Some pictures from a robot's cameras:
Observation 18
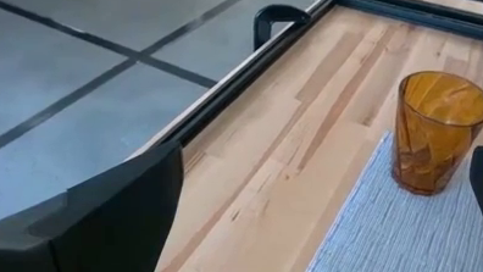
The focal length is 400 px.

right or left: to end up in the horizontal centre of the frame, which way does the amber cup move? left
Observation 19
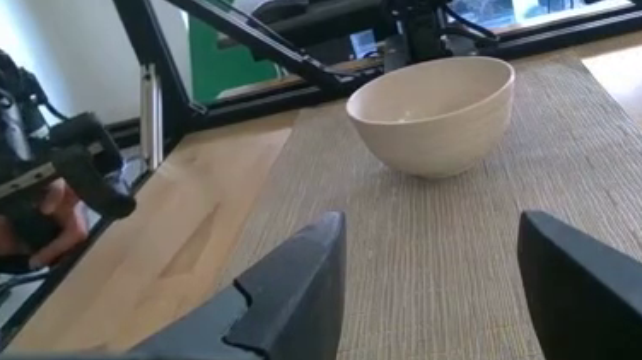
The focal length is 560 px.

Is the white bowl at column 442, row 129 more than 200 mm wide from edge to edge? no
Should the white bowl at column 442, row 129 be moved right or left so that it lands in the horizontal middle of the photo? left
